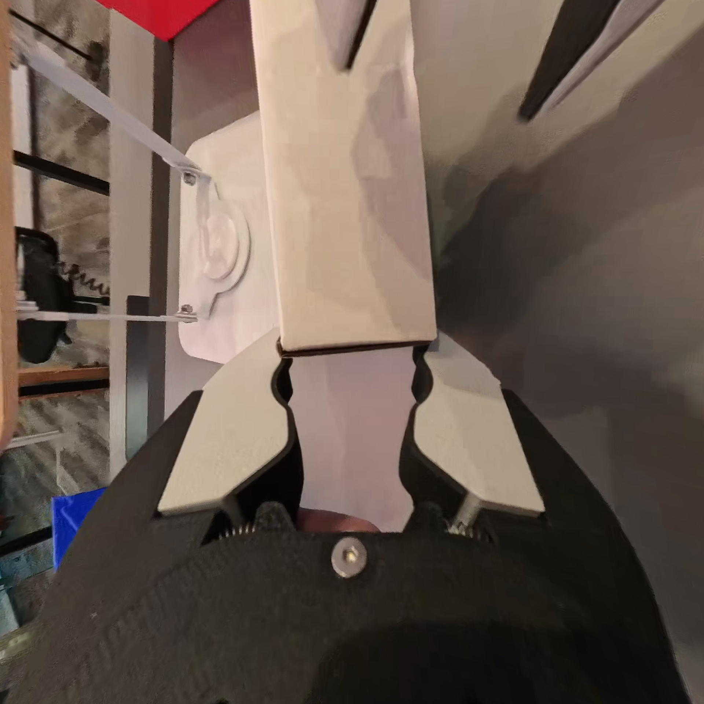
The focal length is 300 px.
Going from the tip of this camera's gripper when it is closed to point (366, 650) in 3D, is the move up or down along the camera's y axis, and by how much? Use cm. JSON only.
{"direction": "down", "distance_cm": 5.1}

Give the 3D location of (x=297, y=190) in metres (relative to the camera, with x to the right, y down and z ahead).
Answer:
(-0.017, -0.051, 0.093)

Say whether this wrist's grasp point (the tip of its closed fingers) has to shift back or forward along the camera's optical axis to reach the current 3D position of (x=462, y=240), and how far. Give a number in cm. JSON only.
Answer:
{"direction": "forward", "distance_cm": 2.9}

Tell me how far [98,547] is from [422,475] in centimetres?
6.5

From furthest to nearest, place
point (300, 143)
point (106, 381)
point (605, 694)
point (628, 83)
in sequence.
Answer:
point (106, 381) > point (628, 83) > point (300, 143) > point (605, 694)

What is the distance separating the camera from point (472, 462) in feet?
0.224

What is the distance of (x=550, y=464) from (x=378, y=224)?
0.081 meters

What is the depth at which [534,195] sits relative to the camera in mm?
151

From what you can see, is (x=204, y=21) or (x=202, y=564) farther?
(x=204, y=21)

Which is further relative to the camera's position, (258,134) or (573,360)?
(258,134)

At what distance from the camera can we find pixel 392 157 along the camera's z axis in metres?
0.094

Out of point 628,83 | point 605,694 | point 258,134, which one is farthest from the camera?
point 258,134

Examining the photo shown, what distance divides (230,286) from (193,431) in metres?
0.232

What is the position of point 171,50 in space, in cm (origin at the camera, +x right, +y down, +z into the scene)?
(-20.3, -34.0, 33.3)

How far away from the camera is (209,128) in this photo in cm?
30.1

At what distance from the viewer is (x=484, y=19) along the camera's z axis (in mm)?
160

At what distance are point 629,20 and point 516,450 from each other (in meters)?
0.094

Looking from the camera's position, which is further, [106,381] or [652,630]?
[106,381]

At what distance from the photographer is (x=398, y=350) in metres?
0.197

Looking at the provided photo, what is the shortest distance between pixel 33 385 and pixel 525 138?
6.692ft

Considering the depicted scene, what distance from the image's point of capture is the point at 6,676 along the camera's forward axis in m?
3.490

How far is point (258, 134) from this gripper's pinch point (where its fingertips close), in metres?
0.227

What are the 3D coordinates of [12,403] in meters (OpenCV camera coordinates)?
(-0.184, 0.028, 0.160)

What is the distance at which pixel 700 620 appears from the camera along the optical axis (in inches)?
4.92

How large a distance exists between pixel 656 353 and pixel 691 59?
119 millimetres

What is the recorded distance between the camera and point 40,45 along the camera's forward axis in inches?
6.28

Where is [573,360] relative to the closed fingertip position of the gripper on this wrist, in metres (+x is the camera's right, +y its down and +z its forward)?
(0.108, 0.015, 0.002)
